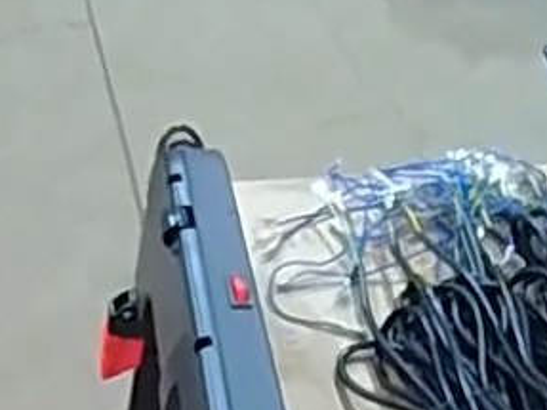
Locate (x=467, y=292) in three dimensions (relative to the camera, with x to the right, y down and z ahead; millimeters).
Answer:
(145, 66, 806)

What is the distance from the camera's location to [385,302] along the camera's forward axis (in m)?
0.858

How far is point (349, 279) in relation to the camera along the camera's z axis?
878 millimetres

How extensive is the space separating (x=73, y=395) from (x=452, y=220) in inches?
47.41

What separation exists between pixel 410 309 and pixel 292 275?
107mm

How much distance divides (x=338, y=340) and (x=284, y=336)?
0.135 feet

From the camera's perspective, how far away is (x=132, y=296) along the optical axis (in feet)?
3.014

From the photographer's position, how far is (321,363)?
0.806 meters

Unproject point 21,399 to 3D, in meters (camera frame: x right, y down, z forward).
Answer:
(-0.442, 0.346, 1.973)

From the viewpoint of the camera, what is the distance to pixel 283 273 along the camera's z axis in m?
0.872

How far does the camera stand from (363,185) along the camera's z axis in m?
0.940

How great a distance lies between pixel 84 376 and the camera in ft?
6.527

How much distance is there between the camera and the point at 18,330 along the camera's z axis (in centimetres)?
206.8

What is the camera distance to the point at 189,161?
2.548ft

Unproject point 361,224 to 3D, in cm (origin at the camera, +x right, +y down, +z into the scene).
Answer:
(7.4, 1.6, 92.4)
